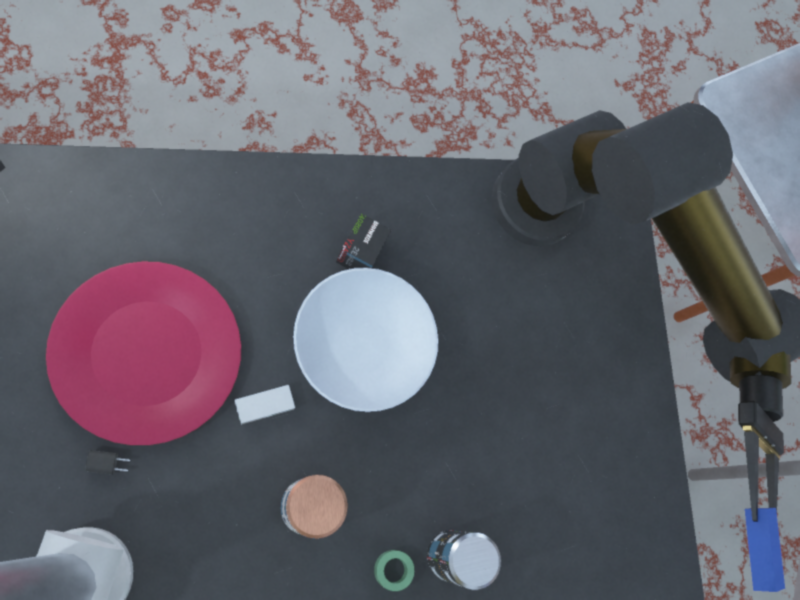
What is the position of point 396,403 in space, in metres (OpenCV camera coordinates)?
(-0.005, 0.139, 1.077)

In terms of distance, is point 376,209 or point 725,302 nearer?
point 725,302

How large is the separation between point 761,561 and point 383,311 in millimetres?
598

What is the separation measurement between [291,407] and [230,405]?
0.08 meters

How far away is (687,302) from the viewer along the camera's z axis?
200.7 cm

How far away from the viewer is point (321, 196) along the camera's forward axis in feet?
3.88

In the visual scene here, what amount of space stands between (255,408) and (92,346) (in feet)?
0.75

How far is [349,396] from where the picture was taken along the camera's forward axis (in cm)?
109.7

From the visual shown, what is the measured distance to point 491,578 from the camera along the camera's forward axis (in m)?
0.98

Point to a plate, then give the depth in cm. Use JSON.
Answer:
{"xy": [143, 353], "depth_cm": 107.1}

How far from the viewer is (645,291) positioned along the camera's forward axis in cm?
125.4

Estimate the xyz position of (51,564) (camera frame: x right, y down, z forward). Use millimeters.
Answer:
(-330, 250, 759)

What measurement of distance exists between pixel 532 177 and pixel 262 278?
40.2 cm

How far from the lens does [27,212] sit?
42.86 inches

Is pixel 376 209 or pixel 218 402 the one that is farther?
pixel 376 209

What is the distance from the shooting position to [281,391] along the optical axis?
1.08 meters

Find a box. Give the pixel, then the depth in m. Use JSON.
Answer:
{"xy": [363, 244], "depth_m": 1.109}

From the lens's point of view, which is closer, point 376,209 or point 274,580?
point 274,580

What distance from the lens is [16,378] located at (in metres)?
1.03
